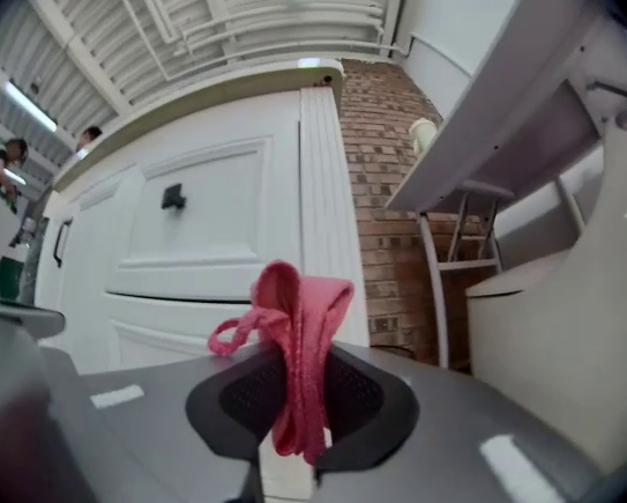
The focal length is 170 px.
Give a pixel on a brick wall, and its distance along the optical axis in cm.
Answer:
(381, 187), 72.8 cm

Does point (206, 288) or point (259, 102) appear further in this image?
point (259, 102)

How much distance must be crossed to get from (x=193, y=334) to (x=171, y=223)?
13.2cm

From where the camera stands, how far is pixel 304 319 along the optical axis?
3.75 inches

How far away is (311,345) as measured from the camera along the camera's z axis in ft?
0.300

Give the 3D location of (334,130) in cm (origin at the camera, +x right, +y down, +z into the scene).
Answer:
(2.6, -14.9, 19.0)

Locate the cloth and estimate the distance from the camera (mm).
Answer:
(298,315), 94 mm

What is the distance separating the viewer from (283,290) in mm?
101

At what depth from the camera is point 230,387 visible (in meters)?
0.052

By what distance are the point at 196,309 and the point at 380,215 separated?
0.701 meters

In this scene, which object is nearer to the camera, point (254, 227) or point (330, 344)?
point (330, 344)

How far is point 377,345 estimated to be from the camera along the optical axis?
549mm

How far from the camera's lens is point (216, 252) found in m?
0.157

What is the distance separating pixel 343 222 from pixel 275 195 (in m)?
0.073

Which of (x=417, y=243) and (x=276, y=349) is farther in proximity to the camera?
(x=417, y=243)

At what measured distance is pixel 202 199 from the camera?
0.583 ft

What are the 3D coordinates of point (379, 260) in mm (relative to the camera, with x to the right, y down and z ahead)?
(248, 35, 637)

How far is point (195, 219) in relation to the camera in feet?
0.563

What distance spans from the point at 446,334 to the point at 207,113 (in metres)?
0.815
